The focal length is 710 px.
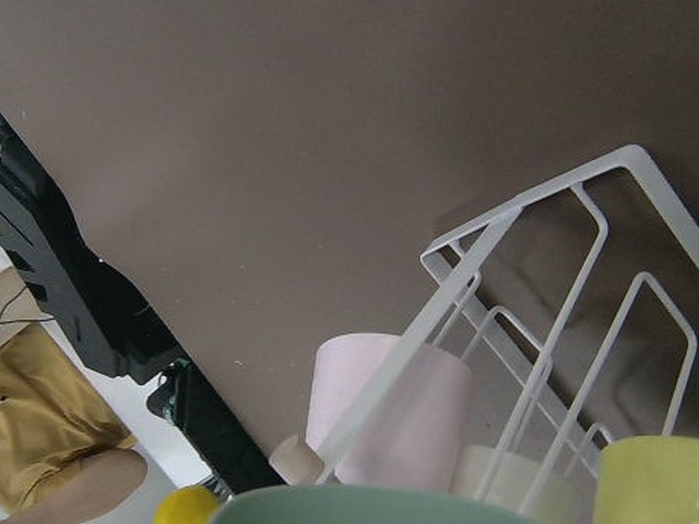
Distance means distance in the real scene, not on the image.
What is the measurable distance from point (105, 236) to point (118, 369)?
166 millimetres

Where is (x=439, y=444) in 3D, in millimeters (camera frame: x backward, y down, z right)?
(-294, 76, 37)

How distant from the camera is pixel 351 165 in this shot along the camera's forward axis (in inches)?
15.23

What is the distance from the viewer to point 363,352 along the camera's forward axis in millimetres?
303

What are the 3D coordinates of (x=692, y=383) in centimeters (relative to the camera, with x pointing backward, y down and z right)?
(-34.3, 5.8, 16.3)

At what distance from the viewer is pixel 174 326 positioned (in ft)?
2.13

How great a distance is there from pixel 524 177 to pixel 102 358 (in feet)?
1.73

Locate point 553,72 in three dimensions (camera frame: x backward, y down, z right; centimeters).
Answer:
(-28.8, -7.6, 8.1)

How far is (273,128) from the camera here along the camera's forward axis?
40.5 cm

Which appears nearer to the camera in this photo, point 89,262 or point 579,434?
point 579,434

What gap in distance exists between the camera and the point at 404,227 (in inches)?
15.49

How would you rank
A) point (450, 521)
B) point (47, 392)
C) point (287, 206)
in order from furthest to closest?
point (47, 392)
point (287, 206)
point (450, 521)

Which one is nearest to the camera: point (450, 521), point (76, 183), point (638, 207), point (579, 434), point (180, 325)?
point (450, 521)

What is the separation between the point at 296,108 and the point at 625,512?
0.825 feet

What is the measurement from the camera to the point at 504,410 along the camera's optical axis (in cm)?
44.1

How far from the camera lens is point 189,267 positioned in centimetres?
56.3

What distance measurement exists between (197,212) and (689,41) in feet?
1.12

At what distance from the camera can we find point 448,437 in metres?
0.30

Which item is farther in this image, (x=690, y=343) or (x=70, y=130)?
(x=70, y=130)

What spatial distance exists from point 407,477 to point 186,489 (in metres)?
0.64

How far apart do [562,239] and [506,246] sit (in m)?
0.03

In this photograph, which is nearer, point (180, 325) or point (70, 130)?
point (70, 130)

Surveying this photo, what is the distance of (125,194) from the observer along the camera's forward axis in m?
0.55
